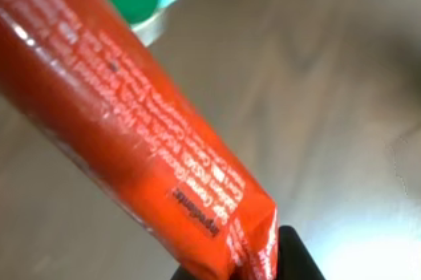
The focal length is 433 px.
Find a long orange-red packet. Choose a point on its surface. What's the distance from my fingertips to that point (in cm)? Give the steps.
Where the fingertips would meet: at (236, 251), depth ≈ 9.5 cm
Long orange-red packet: at (98, 92), depth ≈ 6.1 cm
Forward = object depth - fingertip depth = 6.1 - 9.5 = -3.4 cm
Right of the fingertips ≈ -1.9 cm
Down from the fingertips ≈ -3.5 cm
Straight-line distance = √(forward² + right² + down²) = √((-3.4)² + (-1.9)² + (-3.5)²) = 5.2 cm
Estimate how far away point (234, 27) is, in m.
0.419
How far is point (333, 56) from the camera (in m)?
0.436
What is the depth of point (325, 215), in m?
0.391
